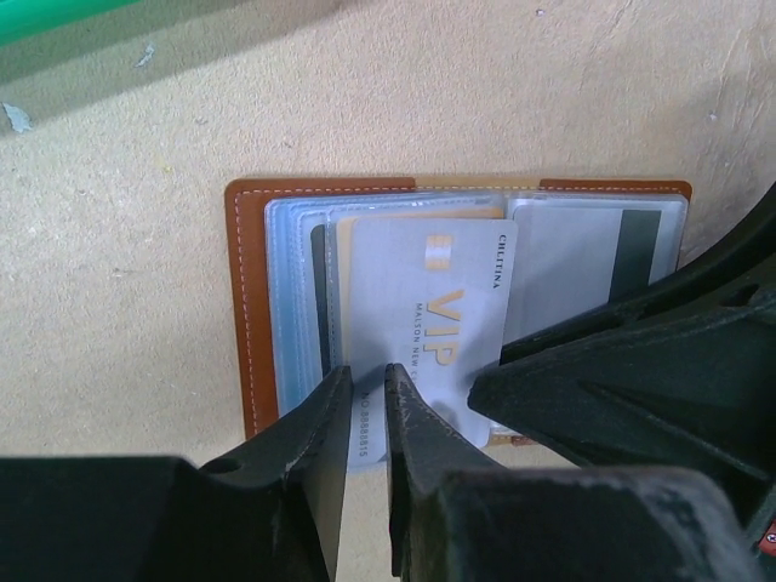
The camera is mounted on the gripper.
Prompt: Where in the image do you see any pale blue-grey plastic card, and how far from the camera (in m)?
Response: (424, 304), 0.149 m

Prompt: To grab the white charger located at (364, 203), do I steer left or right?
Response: This photo doesn't show any white charger.

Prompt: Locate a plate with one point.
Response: I can't find the plate in this picture.

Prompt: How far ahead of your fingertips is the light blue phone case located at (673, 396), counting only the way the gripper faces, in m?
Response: I don't see the light blue phone case anywhere in the frame.

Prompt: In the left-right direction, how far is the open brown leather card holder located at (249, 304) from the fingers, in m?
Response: 0.038 m left to line up with the open brown leather card holder located at (249, 304).

